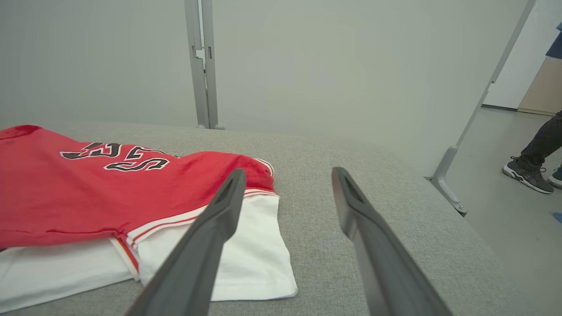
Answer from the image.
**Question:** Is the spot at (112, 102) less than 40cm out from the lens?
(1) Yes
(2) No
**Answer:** 2

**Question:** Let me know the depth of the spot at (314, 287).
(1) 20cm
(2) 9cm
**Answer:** 1

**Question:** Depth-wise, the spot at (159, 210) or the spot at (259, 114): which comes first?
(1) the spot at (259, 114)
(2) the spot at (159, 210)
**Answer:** 2

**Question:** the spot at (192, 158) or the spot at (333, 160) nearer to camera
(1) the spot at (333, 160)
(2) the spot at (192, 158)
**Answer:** 2

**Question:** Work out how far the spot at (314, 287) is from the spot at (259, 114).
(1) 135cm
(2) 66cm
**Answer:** 2

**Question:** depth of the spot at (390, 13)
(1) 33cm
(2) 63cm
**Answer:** 2

